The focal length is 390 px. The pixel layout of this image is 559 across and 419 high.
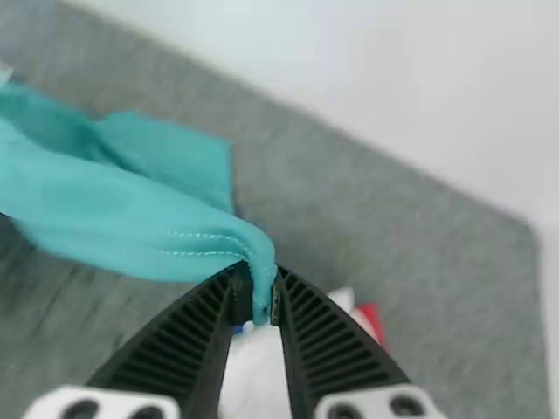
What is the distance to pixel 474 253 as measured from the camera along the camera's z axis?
21.13 inches

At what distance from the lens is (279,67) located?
464 millimetres

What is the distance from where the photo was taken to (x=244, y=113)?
476mm

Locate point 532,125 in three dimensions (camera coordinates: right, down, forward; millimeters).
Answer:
(283, -98, 459)

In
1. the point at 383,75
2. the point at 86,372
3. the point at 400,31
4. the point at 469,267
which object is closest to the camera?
the point at 86,372

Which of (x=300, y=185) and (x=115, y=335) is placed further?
(x=300, y=185)

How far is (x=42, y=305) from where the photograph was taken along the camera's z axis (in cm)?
31.8

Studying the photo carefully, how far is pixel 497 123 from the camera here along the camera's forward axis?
468 millimetres

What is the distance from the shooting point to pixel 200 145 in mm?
429

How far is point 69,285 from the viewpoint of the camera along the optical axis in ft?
1.087

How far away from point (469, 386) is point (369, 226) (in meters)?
0.213

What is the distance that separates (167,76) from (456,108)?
0.337m

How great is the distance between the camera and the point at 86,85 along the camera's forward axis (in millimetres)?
410

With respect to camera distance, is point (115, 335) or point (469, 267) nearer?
point (115, 335)

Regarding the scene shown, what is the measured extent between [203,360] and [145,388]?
14 millimetres

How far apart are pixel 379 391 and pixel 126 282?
31.9cm

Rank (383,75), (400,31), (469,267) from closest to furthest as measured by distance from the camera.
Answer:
(400,31)
(383,75)
(469,267)

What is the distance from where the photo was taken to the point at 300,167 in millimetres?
477

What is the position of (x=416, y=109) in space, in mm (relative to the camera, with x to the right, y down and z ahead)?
(154, -121, 475)

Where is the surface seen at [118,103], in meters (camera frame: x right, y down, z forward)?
(-0.179, -0.112, 0.416)

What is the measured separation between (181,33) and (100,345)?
34.0cm

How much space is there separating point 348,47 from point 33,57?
1.064ft
